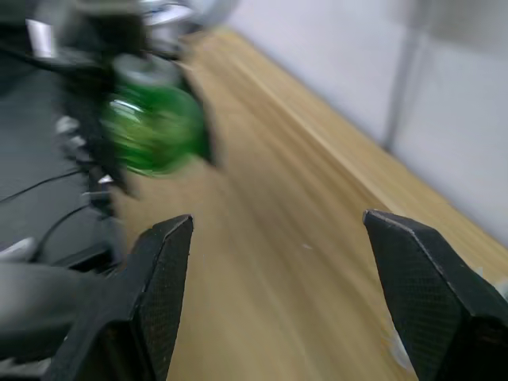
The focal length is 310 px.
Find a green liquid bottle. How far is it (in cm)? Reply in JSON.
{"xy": [152, 118], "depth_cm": 15.8}
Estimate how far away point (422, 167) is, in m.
0.334
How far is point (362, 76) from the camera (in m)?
0.366
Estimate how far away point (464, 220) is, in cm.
27.3
